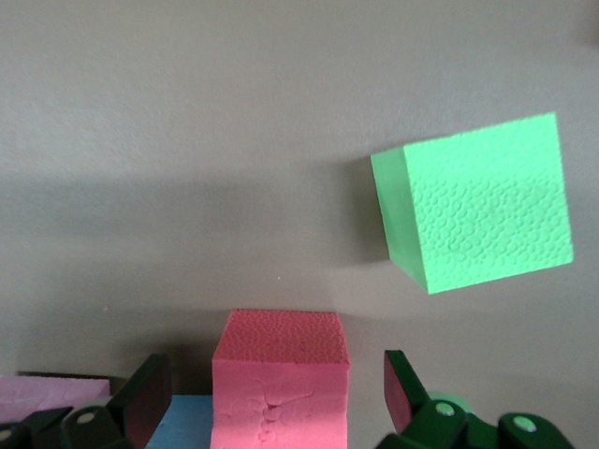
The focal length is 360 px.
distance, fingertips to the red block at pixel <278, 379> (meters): 0.02
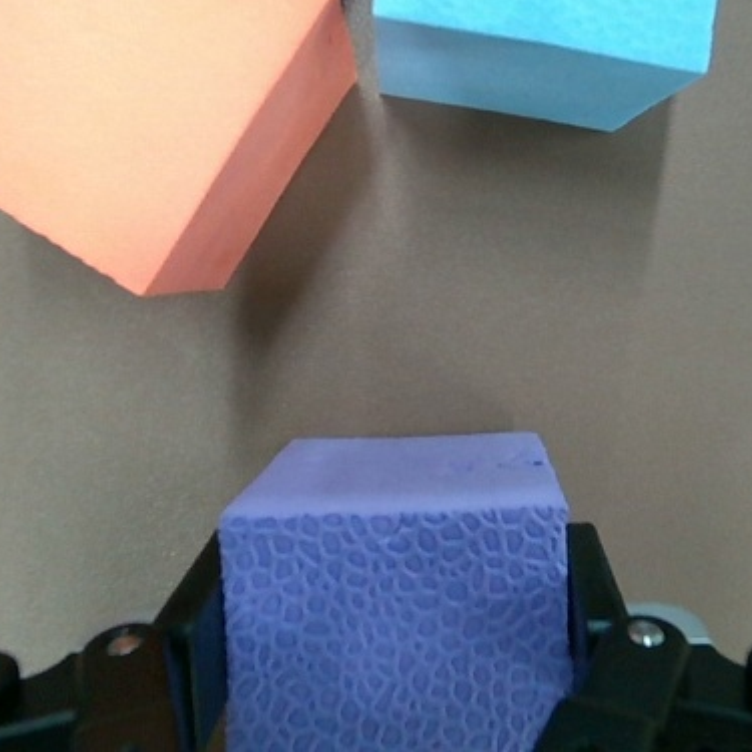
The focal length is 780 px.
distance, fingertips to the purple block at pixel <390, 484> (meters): 0.03
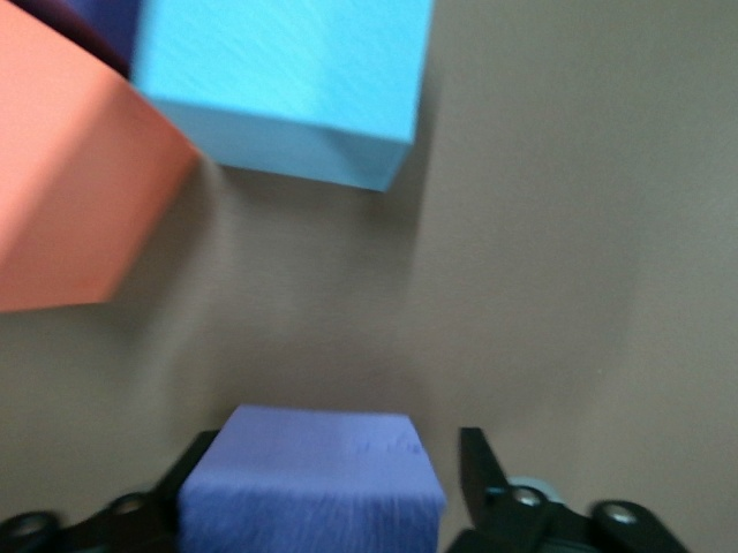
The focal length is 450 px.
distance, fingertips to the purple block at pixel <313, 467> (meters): 0.06
